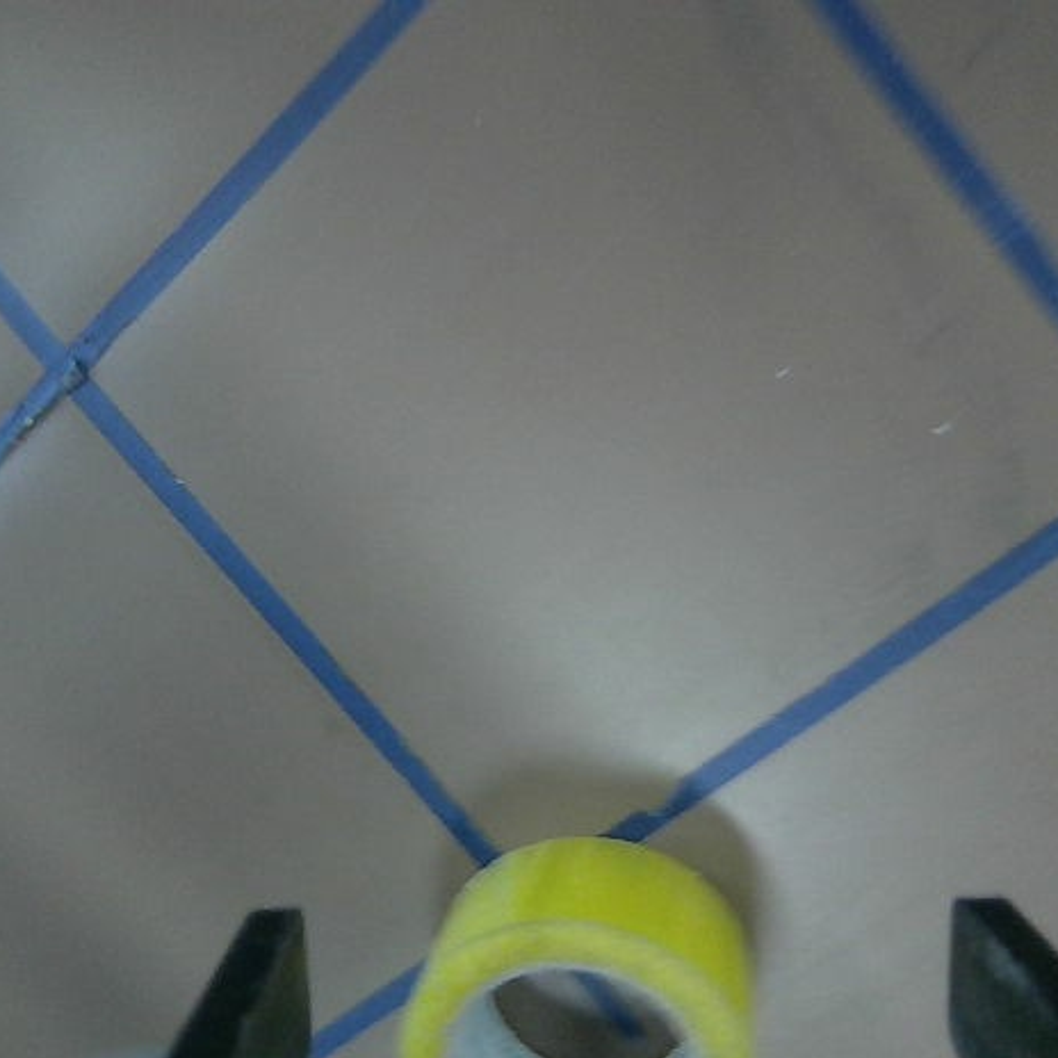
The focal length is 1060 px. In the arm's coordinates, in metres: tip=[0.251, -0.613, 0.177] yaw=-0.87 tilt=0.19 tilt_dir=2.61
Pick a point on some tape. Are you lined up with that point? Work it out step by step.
Tape: at (612, 910)
Going straight down, the gripper lands at: (683, 631)
Offset right in the image ~ -0.020 m
Offset up in the image ~ -0.078 m
Image right, in the arm's axes = (cos(yaw), sin(yaw)) = (cos(-0.87), sin(-0.87)) = (0.645, -0.764)
Image up, in the arm's axes = (-sin(yaw), cos(yaw)) = (0.764, 0.645)
Move = offset right * image right + offset up * image up = -0.020 * (0.645, -0.764) + (-0.078) * (0.764, 0.645) = (-0.072, -0.035) m
Goal = tip + move = (0.251, -0.613) + (-0.072, -0.035) = (0.179, -0.648) m
Length of the move = sqrt((-0.072)**2 + (-0.035)**2) = 0.080 m
Lined up (within 0.02 m)? 0.080 >= 0.02, so no
